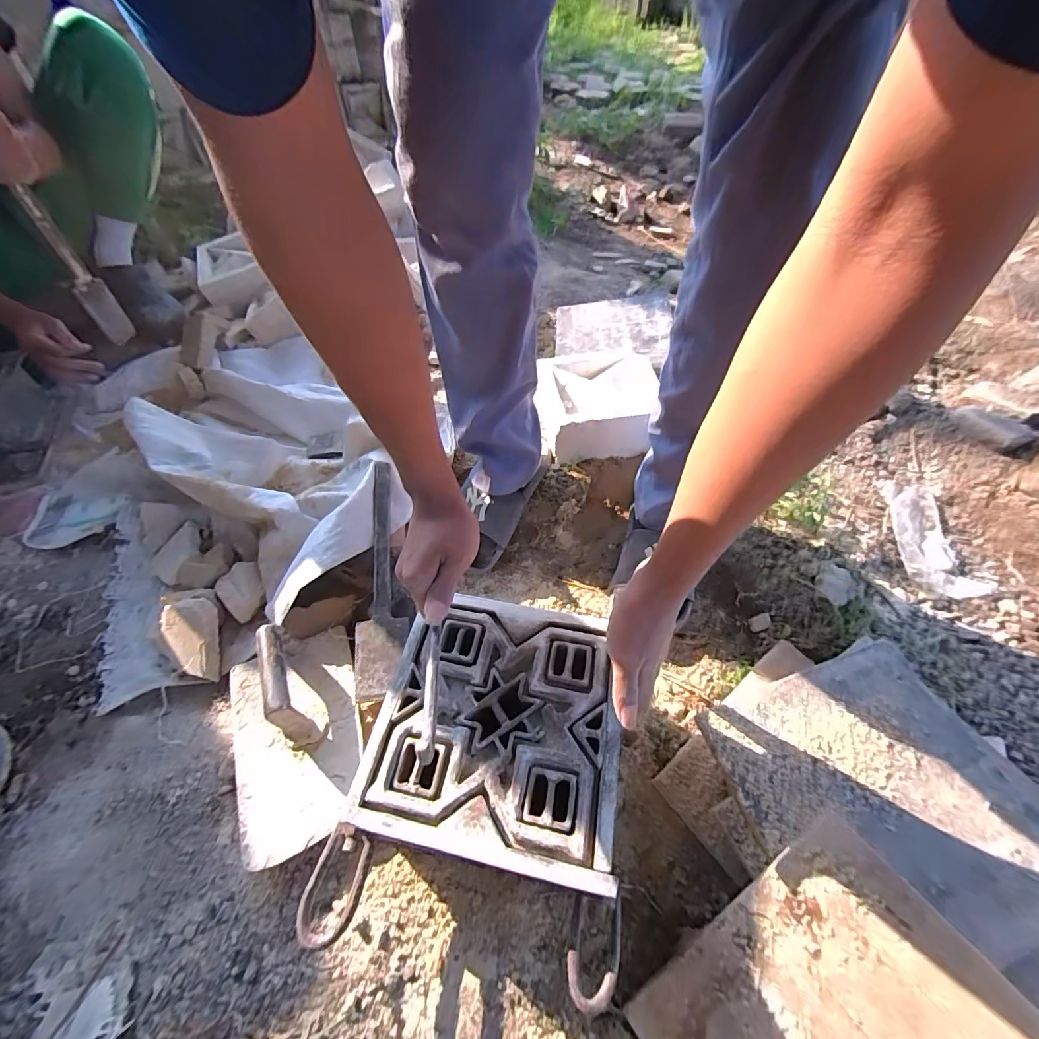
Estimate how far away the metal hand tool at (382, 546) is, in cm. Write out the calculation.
Edges: (375, 462), (397, 643)
Physical size across the view ~ 24.7 cm
Size in pixels = sqrt((397 - 375)**2 + (643 - 462)**2) = 182 px
Focal length ~ 440 px
Distance = focal length * physical size / size in pixels = 440 * 24.7 / 182 = 59.7 cm
